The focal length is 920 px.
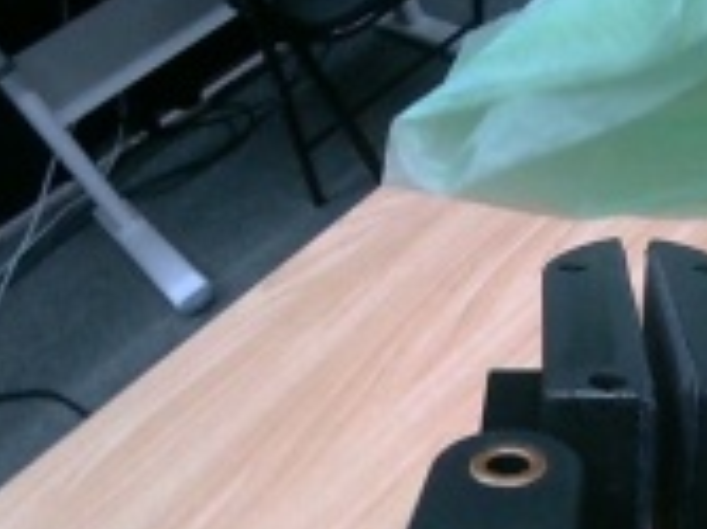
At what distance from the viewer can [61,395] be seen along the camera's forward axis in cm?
166.9

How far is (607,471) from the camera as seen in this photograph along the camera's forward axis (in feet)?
0.25

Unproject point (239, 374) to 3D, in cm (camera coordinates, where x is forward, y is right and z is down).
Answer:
(47.6, -5.4, 5.5)

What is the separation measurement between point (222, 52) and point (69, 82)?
477 millimetres

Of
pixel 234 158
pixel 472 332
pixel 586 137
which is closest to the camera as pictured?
pixel 586 137

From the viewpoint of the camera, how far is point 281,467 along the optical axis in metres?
0.41

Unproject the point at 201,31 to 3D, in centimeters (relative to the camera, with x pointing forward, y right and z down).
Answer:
(189.4, -28.3, -45.2)

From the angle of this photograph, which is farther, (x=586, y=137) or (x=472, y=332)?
(x=472, y=332)

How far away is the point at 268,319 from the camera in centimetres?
50.0

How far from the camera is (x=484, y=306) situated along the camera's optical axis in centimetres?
43.2

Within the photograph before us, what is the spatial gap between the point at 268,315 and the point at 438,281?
0.317 feet

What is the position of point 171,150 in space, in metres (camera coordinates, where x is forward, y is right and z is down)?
(2.167, -0.388, -0.252)

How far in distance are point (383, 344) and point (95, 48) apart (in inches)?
59.95

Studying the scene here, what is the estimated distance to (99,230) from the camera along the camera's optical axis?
6.701 ft

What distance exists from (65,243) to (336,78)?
2.159 feet

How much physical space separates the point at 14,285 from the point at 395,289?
1698 millimetres

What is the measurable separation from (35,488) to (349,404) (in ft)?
0.55

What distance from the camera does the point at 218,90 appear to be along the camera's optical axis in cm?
224.5

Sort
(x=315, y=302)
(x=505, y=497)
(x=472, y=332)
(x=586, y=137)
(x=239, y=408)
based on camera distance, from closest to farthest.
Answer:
(x=505, y=497), (x=586, y=137), (x=472, y=332), (x=239, y=408), (x=315, y=302)

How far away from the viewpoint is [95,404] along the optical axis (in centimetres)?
160.7

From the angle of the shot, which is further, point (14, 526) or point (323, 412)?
point (14, 526)

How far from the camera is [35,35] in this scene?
6.059 feet

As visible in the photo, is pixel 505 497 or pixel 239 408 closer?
pixel 505 497
